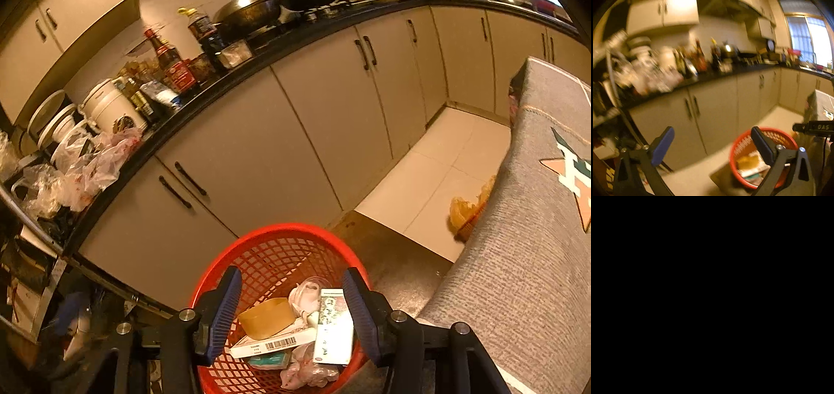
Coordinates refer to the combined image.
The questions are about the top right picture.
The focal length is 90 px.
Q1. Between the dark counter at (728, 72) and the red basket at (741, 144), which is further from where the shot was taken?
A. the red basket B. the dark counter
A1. B. the dark counter

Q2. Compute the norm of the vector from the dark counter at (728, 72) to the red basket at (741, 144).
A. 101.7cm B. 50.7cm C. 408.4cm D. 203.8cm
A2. B. 50.7cm

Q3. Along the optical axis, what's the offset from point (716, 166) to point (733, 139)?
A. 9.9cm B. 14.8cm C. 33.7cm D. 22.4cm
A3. D. 22.4cm

